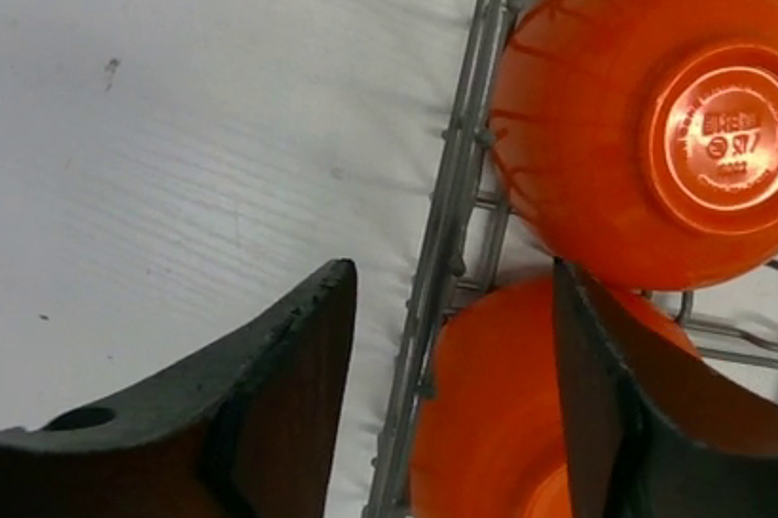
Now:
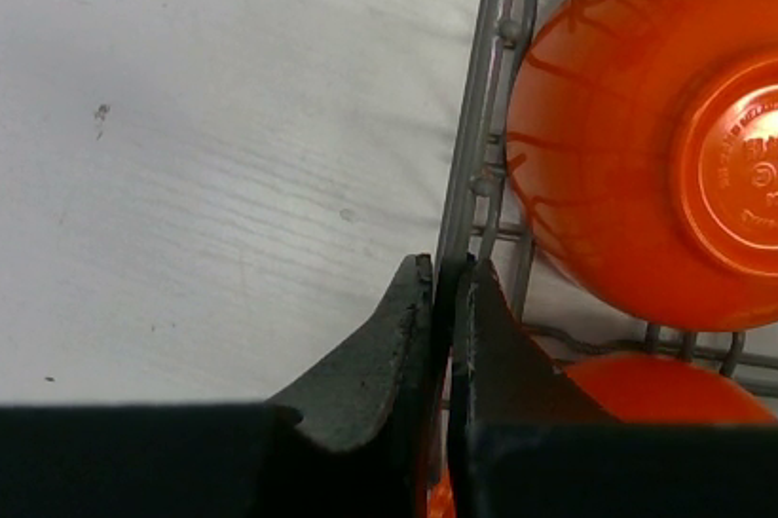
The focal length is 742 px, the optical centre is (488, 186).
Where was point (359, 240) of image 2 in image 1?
[347, 199]
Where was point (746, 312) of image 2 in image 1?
[699, 270]
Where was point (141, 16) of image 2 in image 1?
out of view
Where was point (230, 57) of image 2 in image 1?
[237, 24]
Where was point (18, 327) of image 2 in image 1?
[16, 269]
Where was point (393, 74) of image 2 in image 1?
[387, 49]
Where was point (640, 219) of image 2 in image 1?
[609, 179]
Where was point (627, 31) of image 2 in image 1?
[604, 17]
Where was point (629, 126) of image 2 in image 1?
[603, 98]
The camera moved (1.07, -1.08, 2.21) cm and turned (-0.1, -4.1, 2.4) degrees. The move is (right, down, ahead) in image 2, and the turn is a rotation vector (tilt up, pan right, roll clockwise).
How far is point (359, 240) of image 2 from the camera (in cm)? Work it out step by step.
Same point in image 1: (347, 199)
Lens distortion: small
With the camera's turn undone = (347, 199) rotated by (0.1, 4.1, -2.4) degrees = (402, 202)
Shift in x = 402 − 359 = 43 px
Pixels from centre = 402 − 488 = -86 px
Depth = (focal length × move right − pixels from centre × move ahead) / shift = (742 × 1.07 − (-86) × 2.21) / 43 = (793.94 − (-190.06)) / 43 = 984 / 43 = 22.9 cm
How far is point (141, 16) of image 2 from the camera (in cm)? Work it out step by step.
Same point in image 1: out of view, so can't triangulate
Depth by eye ≈ 20.8 cm
